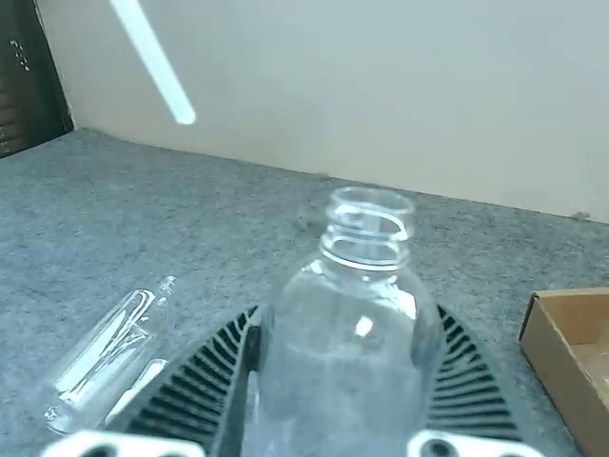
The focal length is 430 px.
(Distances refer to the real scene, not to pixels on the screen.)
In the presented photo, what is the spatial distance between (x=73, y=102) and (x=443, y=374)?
2.411 feet

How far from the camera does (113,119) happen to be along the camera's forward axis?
642 millimetres

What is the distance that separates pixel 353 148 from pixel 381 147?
0.032 meters

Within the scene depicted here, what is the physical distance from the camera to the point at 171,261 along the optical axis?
0.369 metres

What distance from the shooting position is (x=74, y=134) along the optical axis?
26.95 inches

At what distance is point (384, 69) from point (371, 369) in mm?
380

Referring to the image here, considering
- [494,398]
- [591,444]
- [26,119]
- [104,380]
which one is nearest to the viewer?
[494,398]

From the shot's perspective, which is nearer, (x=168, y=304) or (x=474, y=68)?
(x=168, y=304)

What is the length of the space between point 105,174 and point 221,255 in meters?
0.261

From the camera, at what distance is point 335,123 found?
18.73 inches

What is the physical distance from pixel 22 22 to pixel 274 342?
708 millimetres

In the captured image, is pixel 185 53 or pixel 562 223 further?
pixel 185 53

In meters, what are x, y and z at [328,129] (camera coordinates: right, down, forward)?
(0.015, -0.113, 0.483)

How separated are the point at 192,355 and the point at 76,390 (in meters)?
0.208

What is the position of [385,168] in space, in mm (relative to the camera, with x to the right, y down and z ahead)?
(78, -66, 473)

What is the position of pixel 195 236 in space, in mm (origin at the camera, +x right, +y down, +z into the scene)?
(-112, 7, 403)

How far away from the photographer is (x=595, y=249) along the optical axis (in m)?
0.360

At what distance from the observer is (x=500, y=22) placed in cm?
36.3

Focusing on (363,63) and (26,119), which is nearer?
(363,63)

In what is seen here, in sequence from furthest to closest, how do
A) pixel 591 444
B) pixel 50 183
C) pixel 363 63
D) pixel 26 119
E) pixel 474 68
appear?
pixel 26 119 > pixel 50 183 > pixel 363 63 > pixel 474 68 > pixel 591 444

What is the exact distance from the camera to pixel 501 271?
1.115ft

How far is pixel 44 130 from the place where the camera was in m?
0.673

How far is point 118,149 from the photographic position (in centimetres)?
61.6
